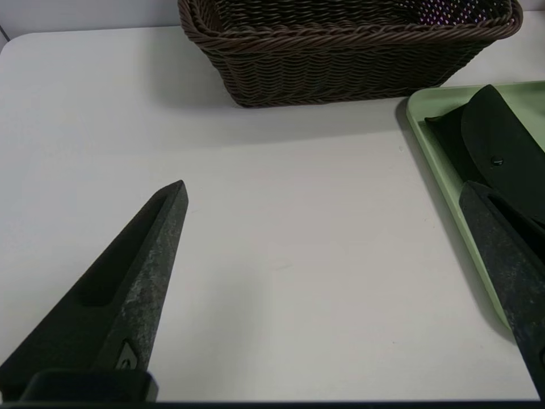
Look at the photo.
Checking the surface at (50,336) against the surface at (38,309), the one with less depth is the surface at (50,336).
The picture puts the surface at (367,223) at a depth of 30.3 centimetres.
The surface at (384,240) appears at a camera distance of 29.4 centimetres.
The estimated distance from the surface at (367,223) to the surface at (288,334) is 11.1 centimetres.
